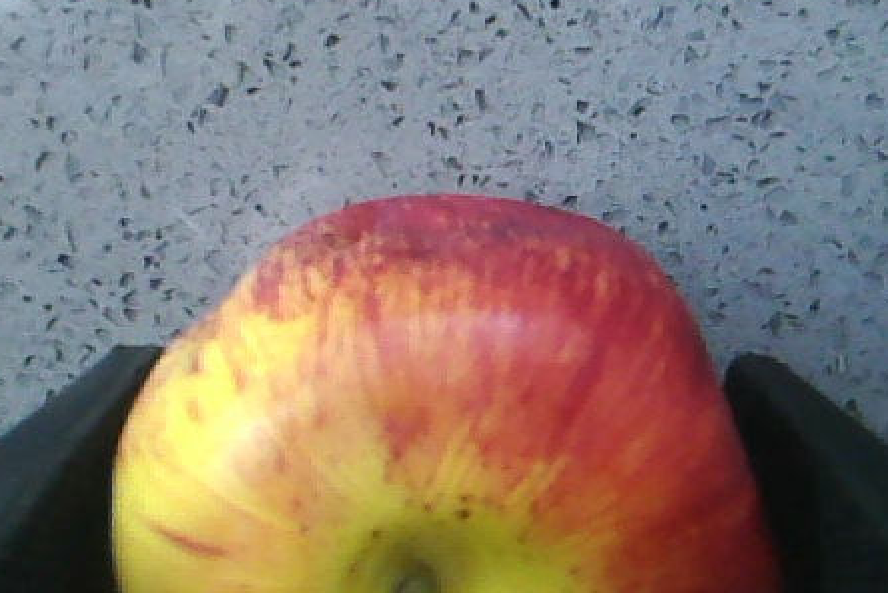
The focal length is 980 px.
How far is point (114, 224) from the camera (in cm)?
14.5
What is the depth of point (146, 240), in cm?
14.6
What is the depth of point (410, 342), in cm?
8.9
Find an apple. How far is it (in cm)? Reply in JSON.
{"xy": [442, 458], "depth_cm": 8.6}
